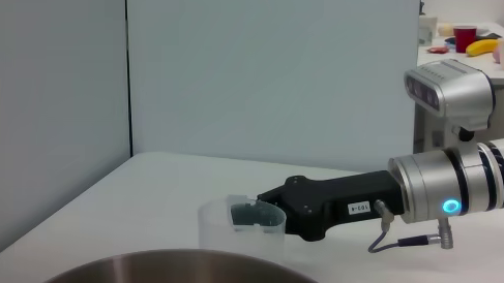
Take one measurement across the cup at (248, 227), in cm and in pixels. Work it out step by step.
Physical size ~ 7.4 cm
Edge pixels: (198, 217), (284, 234)
Apparent size = sqrt((284 - 198)**2 + (234 - 217)**2) = 88 px
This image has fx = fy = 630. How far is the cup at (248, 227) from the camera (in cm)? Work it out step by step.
Depth = focal length * physical size / apparent size = 630 * 7.4 / 88 = 53.0 cm
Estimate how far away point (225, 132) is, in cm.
91.2
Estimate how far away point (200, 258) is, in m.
0.440
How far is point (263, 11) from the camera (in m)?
0.854
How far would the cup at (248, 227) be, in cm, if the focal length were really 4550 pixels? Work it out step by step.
Depth = focal length * physical size / apparent size = 4550 * 7.4 / 88 = 382.6 cm
